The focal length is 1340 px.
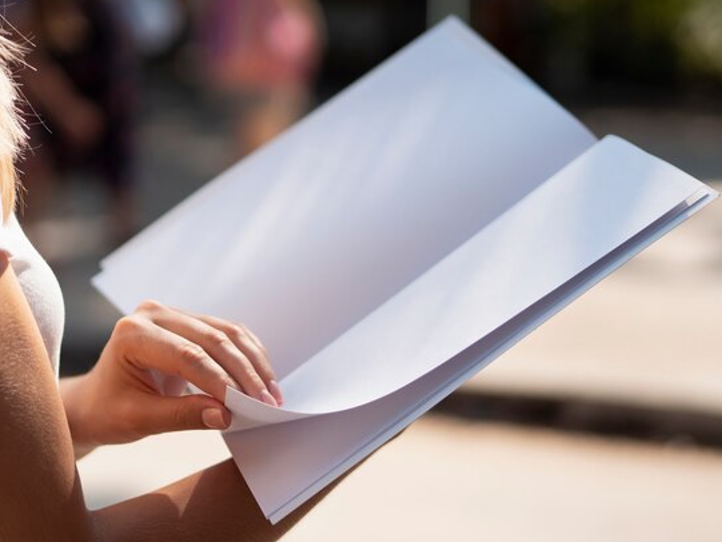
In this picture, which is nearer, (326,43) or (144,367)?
(144,367)

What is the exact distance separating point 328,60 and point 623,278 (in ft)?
27.7

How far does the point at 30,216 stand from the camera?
6367 mm

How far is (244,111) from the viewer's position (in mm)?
7374

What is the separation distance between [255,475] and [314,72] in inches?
496

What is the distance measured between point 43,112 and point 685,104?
300 inches

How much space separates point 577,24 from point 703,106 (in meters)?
1.78

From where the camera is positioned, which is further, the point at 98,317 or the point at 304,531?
the point at 98,317

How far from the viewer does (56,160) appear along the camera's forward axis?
649 centimetres

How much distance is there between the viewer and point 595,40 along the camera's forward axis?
13.4m

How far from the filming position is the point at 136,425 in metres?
1.26

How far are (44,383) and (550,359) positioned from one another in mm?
4076

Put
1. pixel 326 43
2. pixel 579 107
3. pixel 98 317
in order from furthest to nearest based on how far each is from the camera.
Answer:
1. pixel 326 43
2. pixel 579 107
3. pixel 98 317

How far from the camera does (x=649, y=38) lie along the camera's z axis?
1303 cm

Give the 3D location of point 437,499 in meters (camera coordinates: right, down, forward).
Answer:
(0.22, 0.67, 3.91)

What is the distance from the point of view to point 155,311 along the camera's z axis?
1.22 metres

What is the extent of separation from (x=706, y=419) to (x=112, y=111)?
11.3ft

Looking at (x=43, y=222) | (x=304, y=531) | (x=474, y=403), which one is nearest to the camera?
(x=304, y=531)

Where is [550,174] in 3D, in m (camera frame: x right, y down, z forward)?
(0.20, -0.10, 1.40)

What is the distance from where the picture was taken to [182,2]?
41.0ft

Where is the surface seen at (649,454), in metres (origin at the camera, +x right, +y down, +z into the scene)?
(0.93, 0.59, 4.31)

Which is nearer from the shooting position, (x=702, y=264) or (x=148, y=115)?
(x=702, y=264)

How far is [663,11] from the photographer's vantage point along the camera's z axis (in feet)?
42.9
